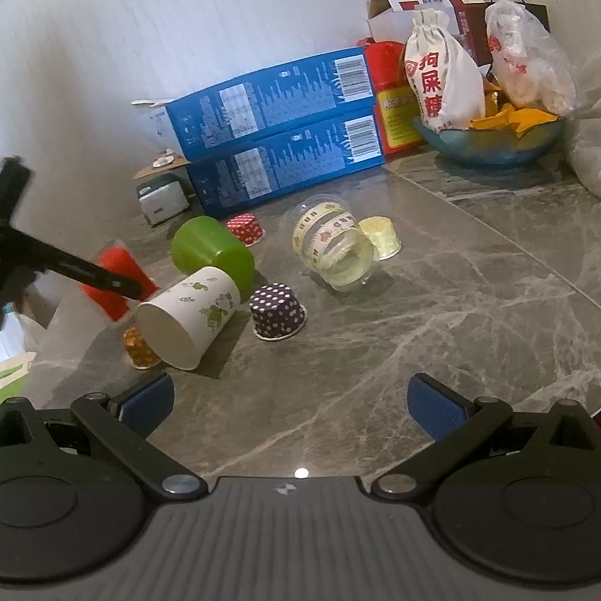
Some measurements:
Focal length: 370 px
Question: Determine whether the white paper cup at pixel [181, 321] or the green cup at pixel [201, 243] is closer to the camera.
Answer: I'd say the white paper cup.

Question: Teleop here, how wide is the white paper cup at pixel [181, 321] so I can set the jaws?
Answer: 2.3 inches wide.

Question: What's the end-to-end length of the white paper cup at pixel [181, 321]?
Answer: Looks like 3.7 inches.

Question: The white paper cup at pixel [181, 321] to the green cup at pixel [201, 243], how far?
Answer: That's roughly 4.6 inches.

